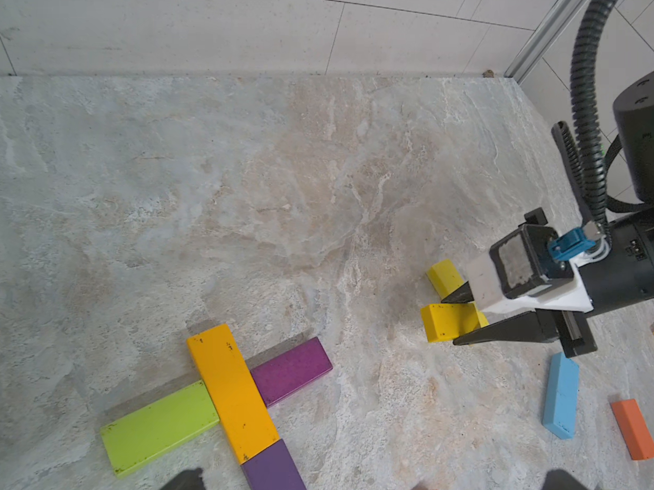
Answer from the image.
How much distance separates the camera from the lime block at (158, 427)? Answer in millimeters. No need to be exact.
Close to 225 mm.
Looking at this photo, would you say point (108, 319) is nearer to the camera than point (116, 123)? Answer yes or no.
Yes
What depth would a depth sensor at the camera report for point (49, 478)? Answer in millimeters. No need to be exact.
I'd say 212 mm.
